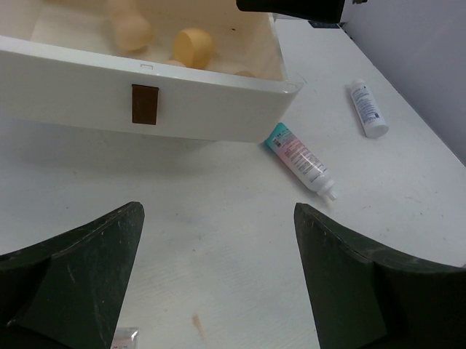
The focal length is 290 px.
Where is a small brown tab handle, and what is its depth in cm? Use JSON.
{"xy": [144, 96], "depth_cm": 22.5}
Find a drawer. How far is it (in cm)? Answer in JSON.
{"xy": [65, 74], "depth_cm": 20.6}
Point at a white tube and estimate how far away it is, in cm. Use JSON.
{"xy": [371, 118], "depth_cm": 58.5}
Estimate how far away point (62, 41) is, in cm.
28.5
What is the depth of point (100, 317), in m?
0.103
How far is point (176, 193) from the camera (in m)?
0.413
